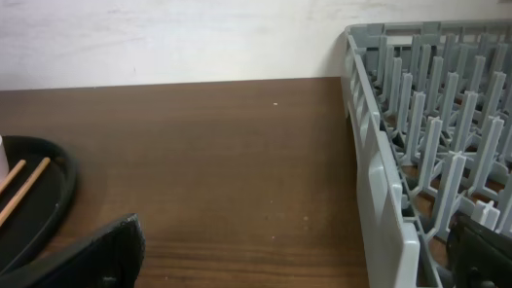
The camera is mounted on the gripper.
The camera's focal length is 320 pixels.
Question: Relative to my gripper, is the round black tray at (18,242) on the left or the right?
(a) left
(b) right
Answer: a

Question: Determine if the end effector, advanced 300 millimeters along its pointing direction, would still be short of the round black tray.
(a) No
(b) Yes
Answer: a

Question: Point the gripper at the round black tray: going by the camera picture, up or down?
(a) down
(b) up
Answer: a

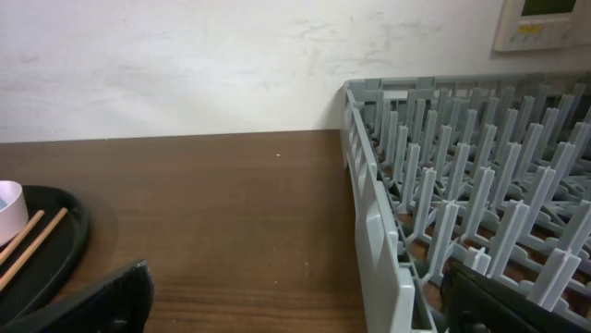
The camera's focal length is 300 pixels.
Question: Relative to my gripper, is the round black tray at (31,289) on the left or the right?
(a) right
(b) left
Answer: b

Question: Determine if the end effector, advanced 300 millimeters along its pointing direction, would still be short of the round black tray.
(a) No
(b) Yes
Answer: a

Question: Point the gripper at the round black tray: going by the camera picture, up or down?
(a) down
(b) up
Answer: a

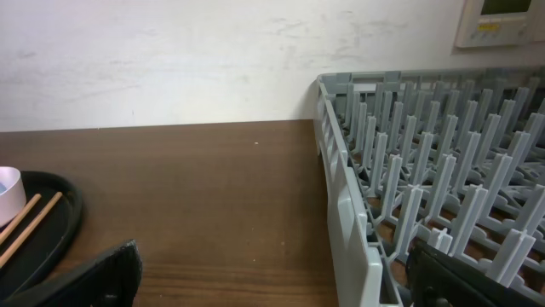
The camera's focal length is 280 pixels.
Question: Relative to my gripper, is the round black tray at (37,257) on the left or the right?
(a) right
(b) left
Answer: b

Question: Determine if the end effector, advanced 360 millimeters along its pointing direction, would still be short of the round black tray.
(a) Yes
(b) No
Answer: b

Question: Point the gripper at the round black tray: going by the camera picture, up or down?
(a) down
(b) up
Answer: a

